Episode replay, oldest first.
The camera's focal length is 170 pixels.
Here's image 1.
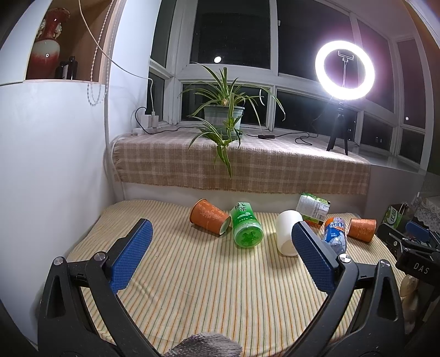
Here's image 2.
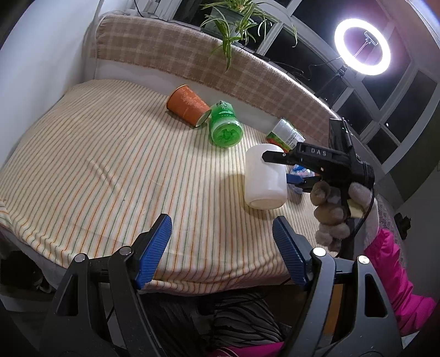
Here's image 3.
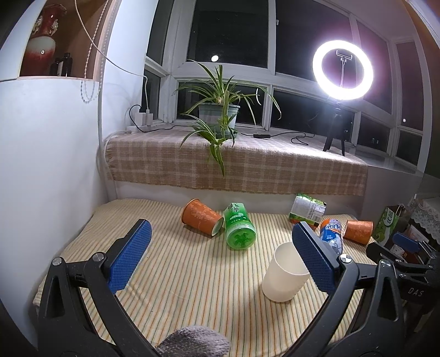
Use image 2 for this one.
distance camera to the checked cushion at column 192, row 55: 0.35 metres.
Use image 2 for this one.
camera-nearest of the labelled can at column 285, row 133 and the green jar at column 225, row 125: The green jar.
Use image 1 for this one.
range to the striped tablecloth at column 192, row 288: 0.25 metres.
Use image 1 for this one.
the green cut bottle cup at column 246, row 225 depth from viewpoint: 0.34 metres.
